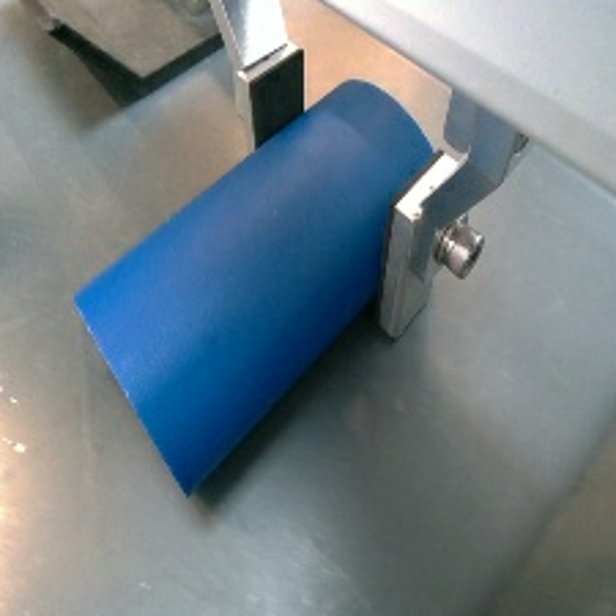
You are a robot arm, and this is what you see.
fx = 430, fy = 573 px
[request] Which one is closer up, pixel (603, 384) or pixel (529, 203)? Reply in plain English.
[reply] Comparing pixel (603, 384) with pixel (529, 203), the nearer to the camera is pixel (603, 384).
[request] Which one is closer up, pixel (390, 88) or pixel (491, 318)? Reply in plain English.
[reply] Comparing pixel (390, 88) with pixel (491, 318), the nearer to the camera is pixel (491, 318).
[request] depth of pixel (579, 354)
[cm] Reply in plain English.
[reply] In camera coordinates, pixel (579, 354) has a depth of 12.9 centimetres.
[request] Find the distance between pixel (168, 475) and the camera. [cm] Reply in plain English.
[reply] From where the picture was taken, pixel (168, 475) is about 12.0 centimetres away.
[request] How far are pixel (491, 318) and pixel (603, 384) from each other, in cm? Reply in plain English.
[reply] From pixel (491, 318) to pixel (603, 384) it is 3.4 centimetres.
